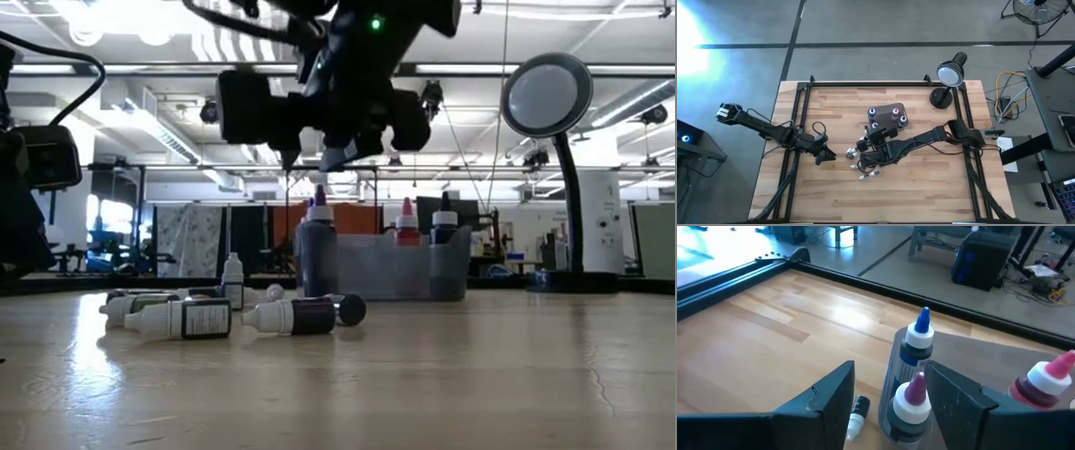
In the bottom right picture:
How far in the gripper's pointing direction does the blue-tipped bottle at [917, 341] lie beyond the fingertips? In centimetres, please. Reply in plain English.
Projected onto the approach axis, the distance from the fingertips to the blue-tipped bottle at [917, 341] comes to 9.6 centimetres.
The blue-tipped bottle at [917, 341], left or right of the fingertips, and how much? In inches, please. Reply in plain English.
The lateral offset of the blue-tipped bottle at [917, 341] from the gripper fingertips is 1.3 inches to the right.
